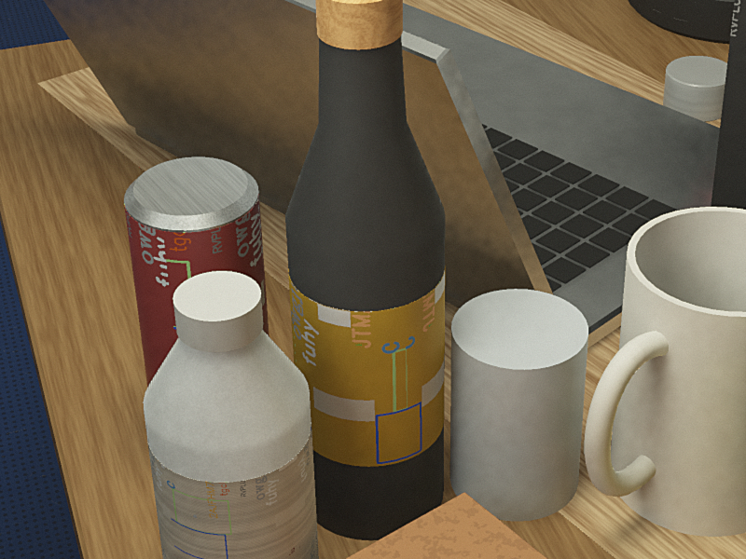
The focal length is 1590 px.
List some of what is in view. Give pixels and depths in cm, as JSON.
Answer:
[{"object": "cylinder", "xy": [518, 402], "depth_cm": 62.3}, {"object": "laptop", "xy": [527, 105], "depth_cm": 93.1}]

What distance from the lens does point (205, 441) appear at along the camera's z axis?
54.6 centimetres

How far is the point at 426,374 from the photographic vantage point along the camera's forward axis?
61.5cm

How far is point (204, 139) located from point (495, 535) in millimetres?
335

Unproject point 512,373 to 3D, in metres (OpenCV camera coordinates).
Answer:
(0.054, 0.036, 0.616)

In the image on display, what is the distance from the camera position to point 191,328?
537 mm

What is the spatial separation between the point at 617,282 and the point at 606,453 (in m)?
0.18

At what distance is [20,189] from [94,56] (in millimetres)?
86

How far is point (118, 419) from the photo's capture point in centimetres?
71.9

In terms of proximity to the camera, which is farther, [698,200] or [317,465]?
[698,200]

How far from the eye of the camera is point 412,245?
0.58m

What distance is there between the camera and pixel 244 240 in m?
0.62

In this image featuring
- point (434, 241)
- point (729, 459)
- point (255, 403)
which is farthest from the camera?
point (729, 459)

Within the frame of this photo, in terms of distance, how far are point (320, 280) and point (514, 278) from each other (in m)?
0.14

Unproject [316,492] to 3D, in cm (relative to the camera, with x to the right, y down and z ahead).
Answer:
(-2.3, 8.7, 65.0)

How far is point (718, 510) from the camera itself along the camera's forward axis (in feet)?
2.10

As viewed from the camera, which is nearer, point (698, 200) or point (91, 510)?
point (91, 510)

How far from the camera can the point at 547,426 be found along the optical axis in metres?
0.63
